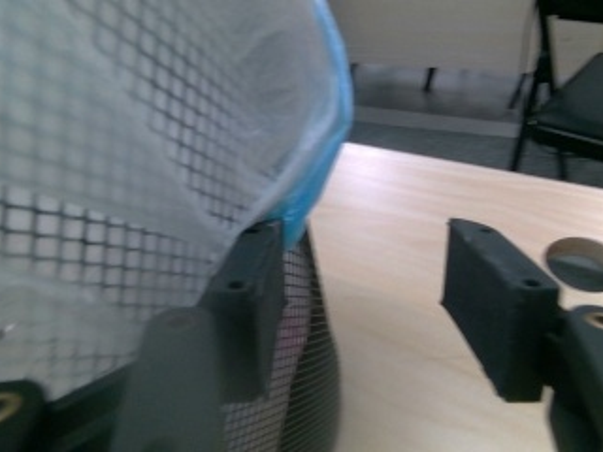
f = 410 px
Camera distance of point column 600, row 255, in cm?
27.0
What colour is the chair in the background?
The chair is black.
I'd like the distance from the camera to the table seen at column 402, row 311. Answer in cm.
27.4
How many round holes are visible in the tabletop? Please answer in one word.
One
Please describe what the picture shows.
A dark gripper is positioned above a light wooden surface, with one of its fingers against a mesh item with a blue edge, while part of a black chair is visible in the background.
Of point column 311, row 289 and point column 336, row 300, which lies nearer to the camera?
point column 311, row 289
